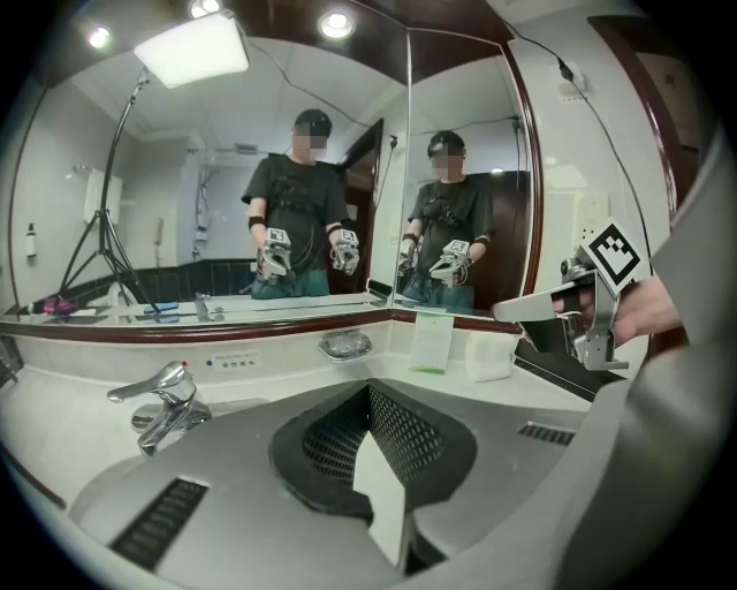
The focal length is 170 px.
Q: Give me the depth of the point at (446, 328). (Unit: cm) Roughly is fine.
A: 39cm
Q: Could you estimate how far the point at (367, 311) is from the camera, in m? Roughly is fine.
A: 0.41m
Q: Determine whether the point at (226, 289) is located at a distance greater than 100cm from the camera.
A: yes
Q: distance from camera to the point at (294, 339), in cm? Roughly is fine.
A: 33cm
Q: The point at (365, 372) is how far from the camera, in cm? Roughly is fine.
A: 39cm
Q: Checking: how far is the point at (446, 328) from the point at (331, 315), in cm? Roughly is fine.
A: 27cm
